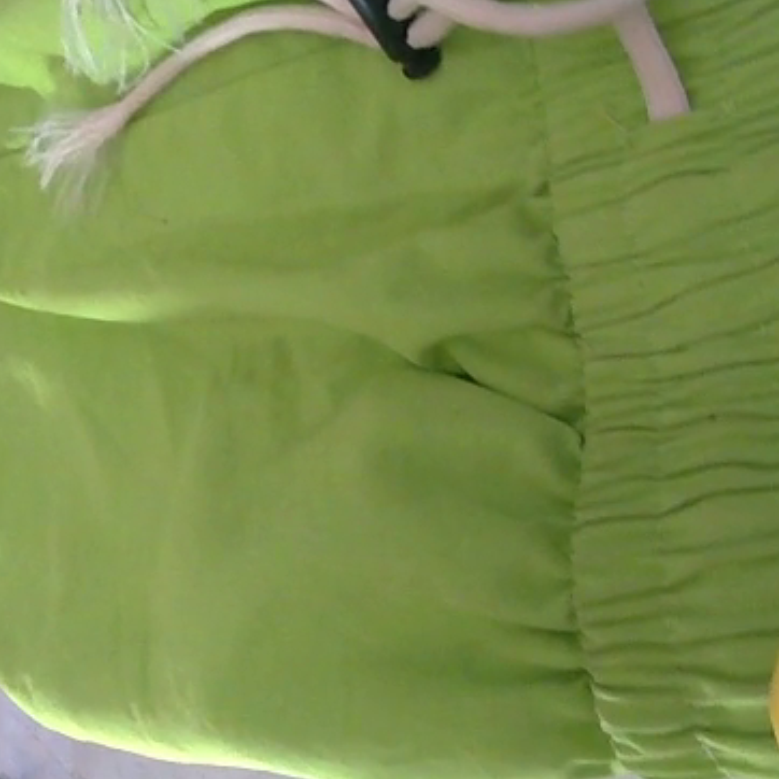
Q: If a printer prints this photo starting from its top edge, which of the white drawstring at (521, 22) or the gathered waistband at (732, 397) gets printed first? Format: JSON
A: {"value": "the white drawstring"}
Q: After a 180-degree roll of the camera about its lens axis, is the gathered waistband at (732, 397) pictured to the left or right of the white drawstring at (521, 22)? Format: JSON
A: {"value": "left"}
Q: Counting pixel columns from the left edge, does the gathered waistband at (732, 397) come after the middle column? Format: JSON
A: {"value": "yes"}
